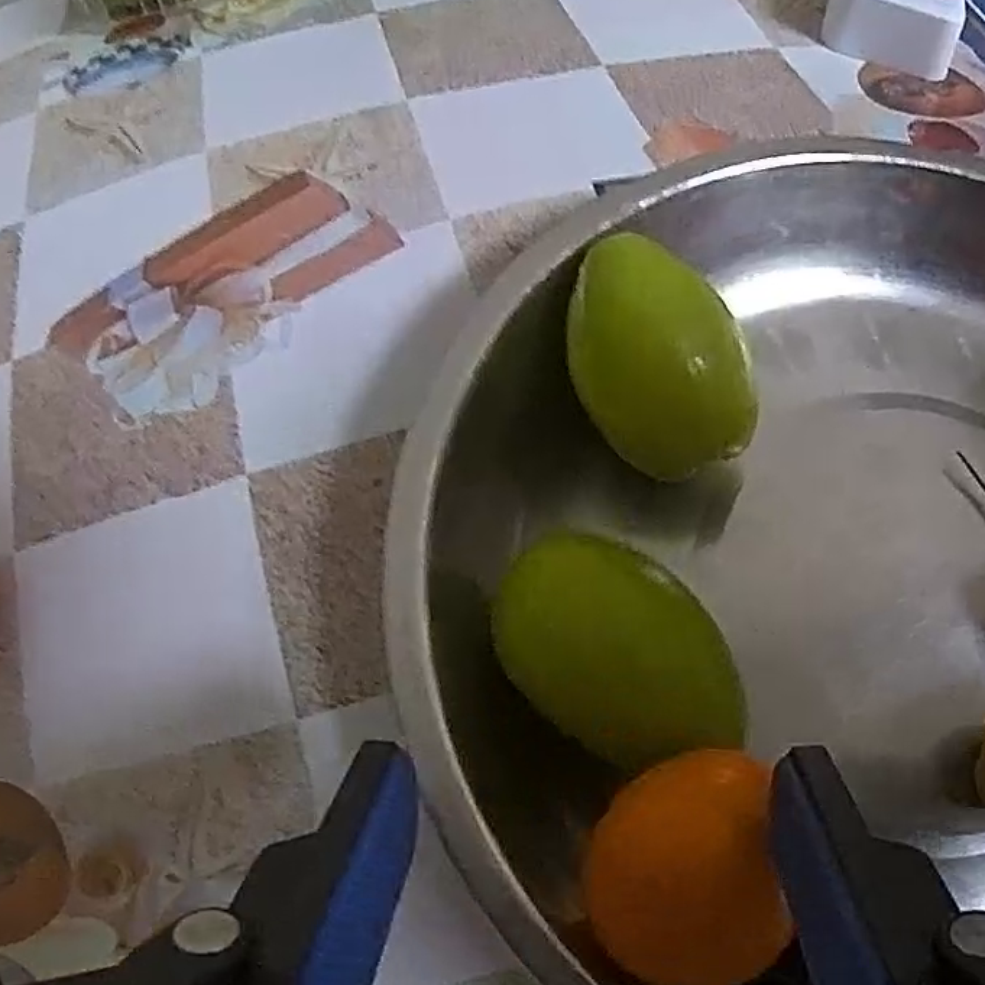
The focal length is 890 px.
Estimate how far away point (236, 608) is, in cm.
18.8
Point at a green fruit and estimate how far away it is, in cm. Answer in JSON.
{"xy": [605, 642], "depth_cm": 15.5}
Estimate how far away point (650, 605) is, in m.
0.158
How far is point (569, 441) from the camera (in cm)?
20.0
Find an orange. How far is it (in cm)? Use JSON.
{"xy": [684, 903], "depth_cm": 13.0}
